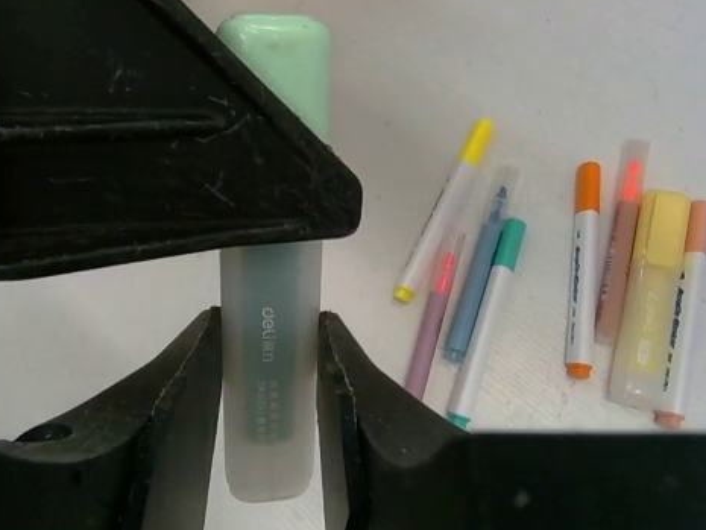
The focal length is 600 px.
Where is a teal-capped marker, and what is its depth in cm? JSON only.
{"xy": [469, 380], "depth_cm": 32.1}
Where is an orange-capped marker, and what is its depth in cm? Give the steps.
Pixel: (580, 321)
Edge pixels: (578, 379), (590, 163)
Apparent size = sqrt((590 - 578)^2 + (379 - 163)^2) = 216 px
Physical size ≈ 12.2 cm
Depth = focal length * physical size / apparent size = 600 * 12.2 / 216 = 33.9 cm
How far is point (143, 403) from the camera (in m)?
0.089
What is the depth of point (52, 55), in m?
0.098
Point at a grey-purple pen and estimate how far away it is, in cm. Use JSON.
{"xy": [450, 252], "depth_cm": 34.8}
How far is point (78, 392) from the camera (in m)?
0.389
